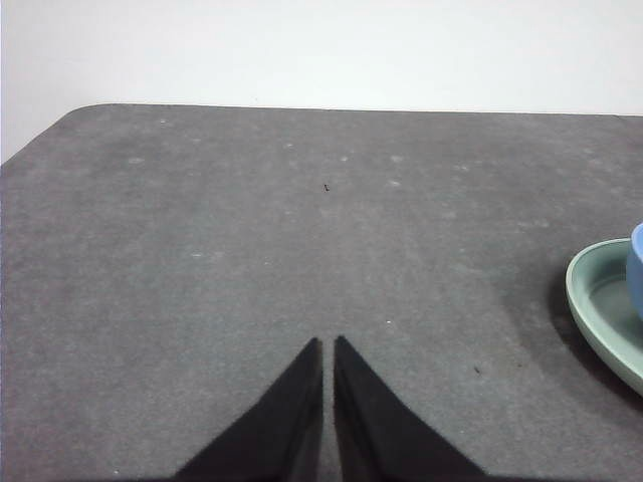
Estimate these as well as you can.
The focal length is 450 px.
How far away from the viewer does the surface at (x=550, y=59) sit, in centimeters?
roughly 69.1 centimetres
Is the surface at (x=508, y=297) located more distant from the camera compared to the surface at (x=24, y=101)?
no
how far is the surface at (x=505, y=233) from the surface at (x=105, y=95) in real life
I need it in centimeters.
roughly 57.9 centimetres
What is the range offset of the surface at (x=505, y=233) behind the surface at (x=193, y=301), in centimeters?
roughly 9.8 centimetres
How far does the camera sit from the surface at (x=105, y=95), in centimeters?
roughly 66.2 centimetres
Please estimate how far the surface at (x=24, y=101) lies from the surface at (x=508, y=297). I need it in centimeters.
roughly 69.6 centimetres
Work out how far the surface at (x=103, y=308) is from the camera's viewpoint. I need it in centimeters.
roughly 30.5 centimetres
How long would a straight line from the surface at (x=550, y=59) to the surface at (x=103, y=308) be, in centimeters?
roughly 69.5 centimetres
